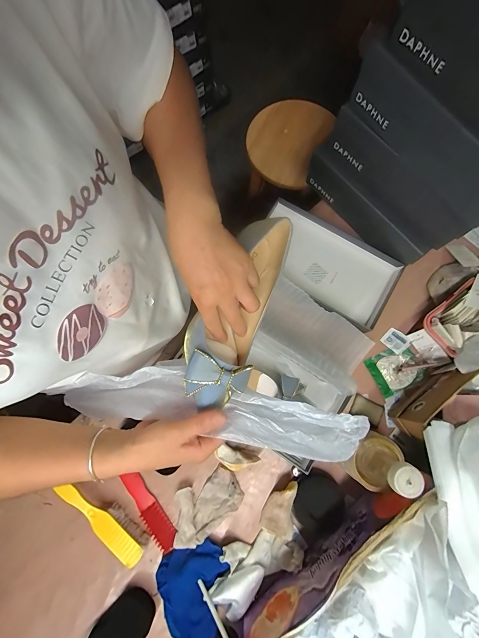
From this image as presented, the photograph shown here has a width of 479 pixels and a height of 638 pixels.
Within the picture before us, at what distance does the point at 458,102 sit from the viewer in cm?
38.9

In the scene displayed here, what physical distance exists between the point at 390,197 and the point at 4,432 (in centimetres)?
69.5

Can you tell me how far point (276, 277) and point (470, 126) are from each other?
0.320m

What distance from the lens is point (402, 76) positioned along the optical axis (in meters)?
0.400

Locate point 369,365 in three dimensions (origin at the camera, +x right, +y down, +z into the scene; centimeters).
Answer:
(26.3, 9.4, 58.8)

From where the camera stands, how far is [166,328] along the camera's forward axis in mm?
418

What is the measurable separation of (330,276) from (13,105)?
569 mm

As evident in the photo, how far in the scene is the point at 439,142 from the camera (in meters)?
0.413

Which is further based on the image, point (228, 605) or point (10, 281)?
point (228, 605)

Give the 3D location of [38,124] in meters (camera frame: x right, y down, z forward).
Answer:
(-0.130, -0.125, 0.187)

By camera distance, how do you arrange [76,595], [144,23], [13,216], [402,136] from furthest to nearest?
[76,595] > [402,136] > [144,23] > [13,216]

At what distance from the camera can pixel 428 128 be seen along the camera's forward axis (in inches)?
16.32

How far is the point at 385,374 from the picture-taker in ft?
1.907

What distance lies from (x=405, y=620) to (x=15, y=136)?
0.645 m

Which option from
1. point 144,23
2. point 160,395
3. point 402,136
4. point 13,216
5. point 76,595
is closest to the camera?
point 13,216

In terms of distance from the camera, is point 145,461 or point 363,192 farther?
point 363,192

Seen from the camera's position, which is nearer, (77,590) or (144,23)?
(144,23)

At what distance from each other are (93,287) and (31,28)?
17.1 centimetres

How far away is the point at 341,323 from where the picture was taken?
60.3 cm

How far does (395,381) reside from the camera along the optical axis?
579mm

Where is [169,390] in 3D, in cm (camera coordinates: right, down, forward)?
(-8.7, 8.9, 36.3)

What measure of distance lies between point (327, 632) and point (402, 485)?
0.701ft

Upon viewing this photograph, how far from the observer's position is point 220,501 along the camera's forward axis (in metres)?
0.533
